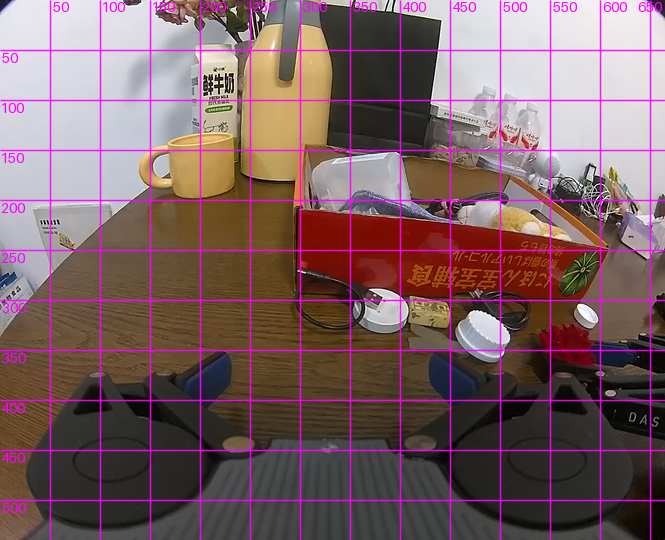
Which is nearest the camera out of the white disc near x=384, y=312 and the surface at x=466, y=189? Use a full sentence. Between the white disc near x=384, y=312 and the surface at x=466, y=189, the one that comes first in depth is the white disc near x=384, y=312.
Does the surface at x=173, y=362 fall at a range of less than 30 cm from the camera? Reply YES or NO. YES
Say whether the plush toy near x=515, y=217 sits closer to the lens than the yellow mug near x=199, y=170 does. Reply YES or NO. YES
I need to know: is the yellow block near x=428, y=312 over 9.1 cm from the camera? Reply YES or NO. YES
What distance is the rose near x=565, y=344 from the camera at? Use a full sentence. From the viewpoint of this photo, the rose near x=565, y=344 is 17.7 cm away.
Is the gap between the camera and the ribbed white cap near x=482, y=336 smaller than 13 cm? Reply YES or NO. NO
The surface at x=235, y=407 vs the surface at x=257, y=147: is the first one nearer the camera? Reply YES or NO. YES
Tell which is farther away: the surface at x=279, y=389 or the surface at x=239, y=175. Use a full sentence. Depth comparison of the surface at x=279, y=389 and the surface at x=239, y=175: the farther is the surface at x=239, y=175.
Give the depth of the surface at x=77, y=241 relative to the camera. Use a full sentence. The surface at x=77, y=241 lies at roughly 78.6 cm from the camera.
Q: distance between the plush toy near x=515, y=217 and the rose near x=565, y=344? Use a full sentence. Measured in 3D, the distance from the plush toy near x=515, y=217 to the rose near x=565, y=344 is 13.0 cm.
